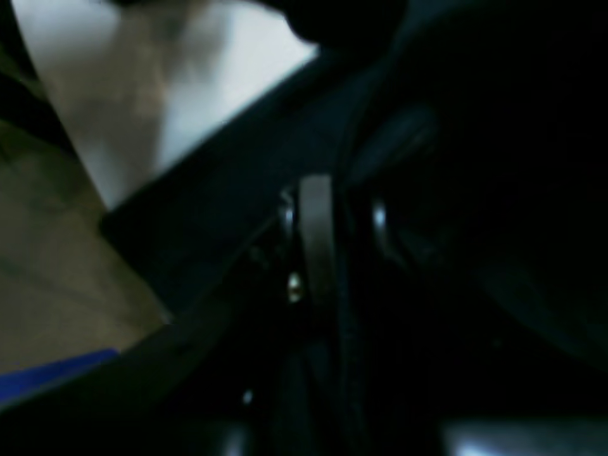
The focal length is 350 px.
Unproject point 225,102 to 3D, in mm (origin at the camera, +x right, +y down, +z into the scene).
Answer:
(-36, -60, 171)

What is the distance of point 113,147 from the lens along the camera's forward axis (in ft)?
0.59

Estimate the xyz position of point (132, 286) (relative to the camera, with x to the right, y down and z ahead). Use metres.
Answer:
(-0.439, 0.152, 0.960)

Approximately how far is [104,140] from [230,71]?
0.07m

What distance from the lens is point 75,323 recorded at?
980 millimetres

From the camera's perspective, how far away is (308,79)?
0.16 m

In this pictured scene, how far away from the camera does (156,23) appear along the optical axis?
18.0 centimetres

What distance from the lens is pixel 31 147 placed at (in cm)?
103.0

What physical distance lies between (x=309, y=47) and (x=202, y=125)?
63 mm

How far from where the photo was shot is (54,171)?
1.01 m

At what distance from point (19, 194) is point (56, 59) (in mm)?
1053

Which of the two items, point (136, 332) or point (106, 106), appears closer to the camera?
point (106, 106)

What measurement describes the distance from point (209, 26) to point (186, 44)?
0.56 inches

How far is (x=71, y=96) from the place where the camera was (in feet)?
0.61

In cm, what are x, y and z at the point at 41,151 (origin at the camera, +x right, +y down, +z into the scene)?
(-70.4, -20.7, 102.4)

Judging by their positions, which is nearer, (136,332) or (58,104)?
(58,104)

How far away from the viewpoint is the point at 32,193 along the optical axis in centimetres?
102.1

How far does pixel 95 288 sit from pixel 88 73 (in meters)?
0.94

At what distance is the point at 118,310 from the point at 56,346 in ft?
0.63

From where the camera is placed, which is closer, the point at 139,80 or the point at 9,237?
the point at 139,80

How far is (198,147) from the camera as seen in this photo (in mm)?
168
